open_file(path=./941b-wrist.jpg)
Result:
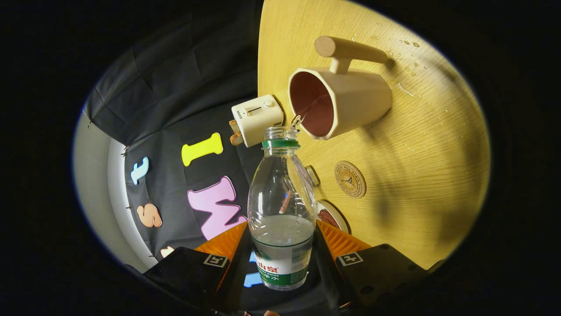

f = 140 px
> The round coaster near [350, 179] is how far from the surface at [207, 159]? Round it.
73 cm
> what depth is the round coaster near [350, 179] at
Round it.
27 cm
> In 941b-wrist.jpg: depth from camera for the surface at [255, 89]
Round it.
89 cm
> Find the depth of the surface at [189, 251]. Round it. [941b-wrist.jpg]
6 cm
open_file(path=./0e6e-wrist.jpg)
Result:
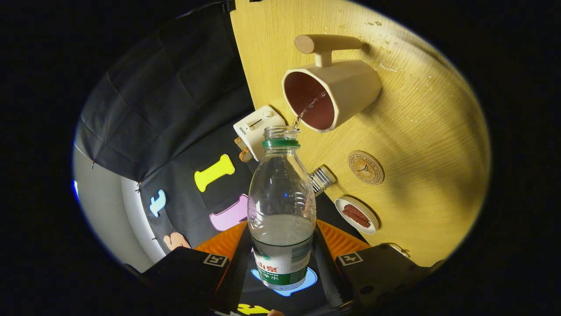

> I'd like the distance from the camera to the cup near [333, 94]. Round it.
8 cm
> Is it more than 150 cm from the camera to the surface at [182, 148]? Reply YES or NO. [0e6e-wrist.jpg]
NO
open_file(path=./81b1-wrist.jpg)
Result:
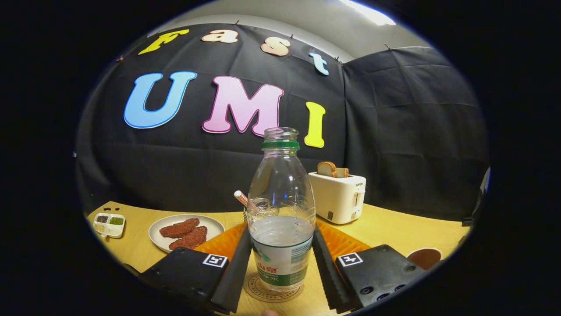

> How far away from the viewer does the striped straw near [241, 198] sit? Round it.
24 cm
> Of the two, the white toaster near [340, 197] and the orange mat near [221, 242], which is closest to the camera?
the orange mat
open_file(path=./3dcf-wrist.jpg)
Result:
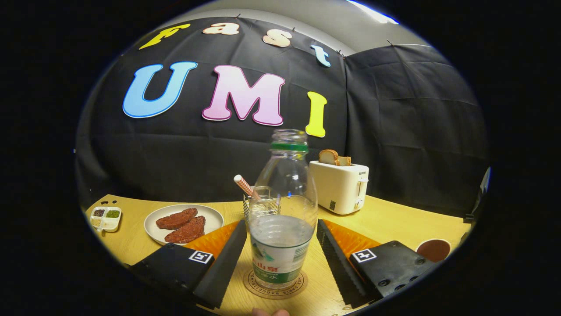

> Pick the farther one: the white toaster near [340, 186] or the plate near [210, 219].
the white toaster
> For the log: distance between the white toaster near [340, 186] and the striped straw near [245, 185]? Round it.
26 cm
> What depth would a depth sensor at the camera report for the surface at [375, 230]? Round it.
28 cm
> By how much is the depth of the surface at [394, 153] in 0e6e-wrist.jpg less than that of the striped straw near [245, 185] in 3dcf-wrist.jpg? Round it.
7 cm
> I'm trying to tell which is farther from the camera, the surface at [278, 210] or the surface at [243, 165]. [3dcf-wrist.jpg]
the surface at [243, 165]
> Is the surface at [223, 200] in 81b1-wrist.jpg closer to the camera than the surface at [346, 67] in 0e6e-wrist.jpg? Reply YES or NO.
NO
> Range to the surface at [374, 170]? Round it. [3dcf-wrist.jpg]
84 cm
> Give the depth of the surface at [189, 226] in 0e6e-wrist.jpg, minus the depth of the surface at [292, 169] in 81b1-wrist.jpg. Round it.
56 cm
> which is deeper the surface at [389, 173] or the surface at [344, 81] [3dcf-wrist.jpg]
the surface at [344, 81]
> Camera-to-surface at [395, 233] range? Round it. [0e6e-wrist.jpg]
26 cm
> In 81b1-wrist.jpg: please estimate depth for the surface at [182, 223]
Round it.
29 cm
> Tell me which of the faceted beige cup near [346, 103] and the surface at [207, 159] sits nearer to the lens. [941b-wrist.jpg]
the faceted beige cup near [346, 103]
